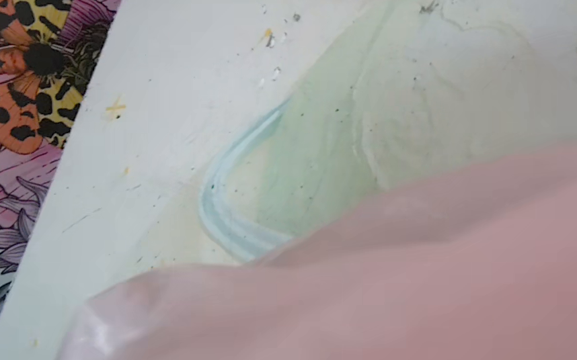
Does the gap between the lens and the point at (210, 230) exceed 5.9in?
Yes.
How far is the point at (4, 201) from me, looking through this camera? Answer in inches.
About 16.3in.
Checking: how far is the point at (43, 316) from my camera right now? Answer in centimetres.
I'd say 34.1cm.
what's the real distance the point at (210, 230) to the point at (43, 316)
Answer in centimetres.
My estimate is 15.1cm.
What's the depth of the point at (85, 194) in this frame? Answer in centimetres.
I'd say 34.9cm.
